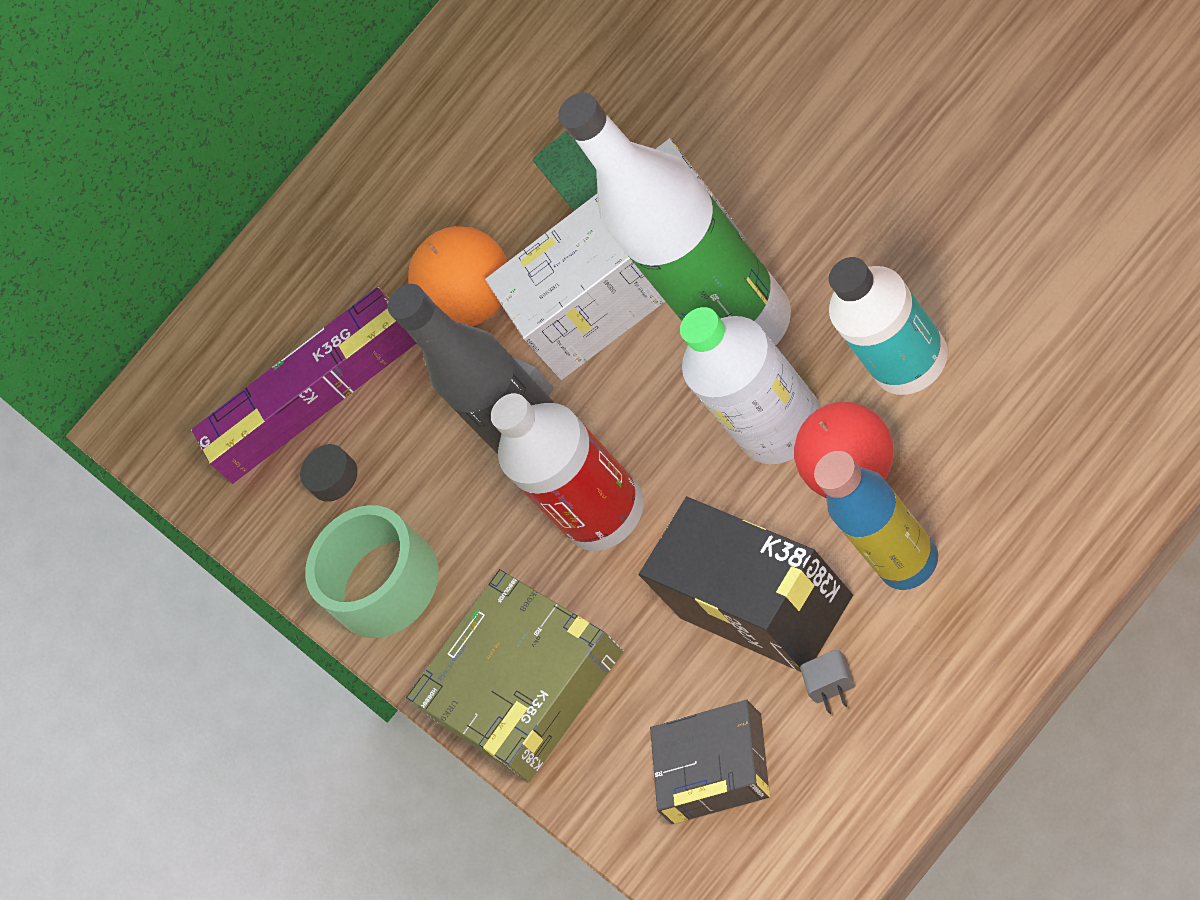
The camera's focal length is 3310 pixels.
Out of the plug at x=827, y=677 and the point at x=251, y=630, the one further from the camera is the point at x=251, y=630.
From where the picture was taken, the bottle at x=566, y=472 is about 2.45 meters away.
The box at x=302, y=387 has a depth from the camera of 2.70 meters.
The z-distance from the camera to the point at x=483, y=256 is 2.65 meters.
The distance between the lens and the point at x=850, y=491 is 2.29 meters.
